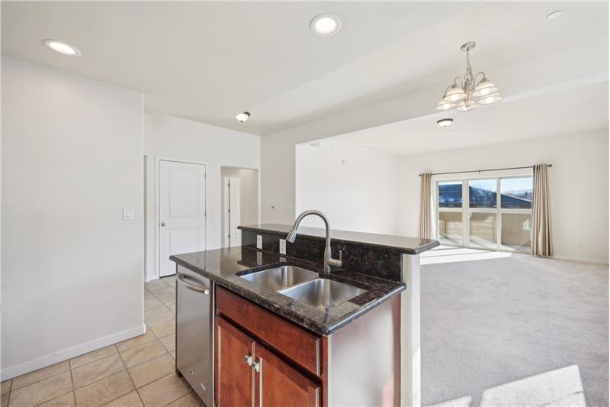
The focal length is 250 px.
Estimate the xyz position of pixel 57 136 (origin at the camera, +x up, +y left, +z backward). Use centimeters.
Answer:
(53, 195, -199)

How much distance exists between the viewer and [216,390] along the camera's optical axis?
1.42 meters

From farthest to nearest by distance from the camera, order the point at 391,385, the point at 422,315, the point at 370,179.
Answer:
the point at 370,179 > the point at 422,315 > the point at 391,385

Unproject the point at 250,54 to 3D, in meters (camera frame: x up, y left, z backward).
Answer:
(1.06, 0.39, -1.80)

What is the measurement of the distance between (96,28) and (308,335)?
2.08 meters

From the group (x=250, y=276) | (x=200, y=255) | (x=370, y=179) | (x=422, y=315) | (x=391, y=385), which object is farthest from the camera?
(x=370, y=179)

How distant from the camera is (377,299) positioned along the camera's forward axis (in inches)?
42.2

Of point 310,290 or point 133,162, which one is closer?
point 310,290

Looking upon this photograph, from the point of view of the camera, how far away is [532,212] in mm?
5680

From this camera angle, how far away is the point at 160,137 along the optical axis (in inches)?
152

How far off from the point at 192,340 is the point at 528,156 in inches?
290

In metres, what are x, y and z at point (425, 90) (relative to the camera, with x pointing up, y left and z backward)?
(1.35, -1.44, -3.01)

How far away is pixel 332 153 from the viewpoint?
5.59m

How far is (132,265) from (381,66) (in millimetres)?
3105

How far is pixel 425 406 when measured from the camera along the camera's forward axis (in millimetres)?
1566

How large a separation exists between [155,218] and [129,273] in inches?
67.2

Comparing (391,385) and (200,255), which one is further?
(200,255)

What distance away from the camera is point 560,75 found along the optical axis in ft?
7.47

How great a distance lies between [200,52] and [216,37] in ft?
0.73

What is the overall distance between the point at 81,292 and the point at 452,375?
118 inches

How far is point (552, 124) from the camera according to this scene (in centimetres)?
468

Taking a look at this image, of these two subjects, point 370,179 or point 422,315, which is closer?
point 422,315

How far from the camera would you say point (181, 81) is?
225 centimetres
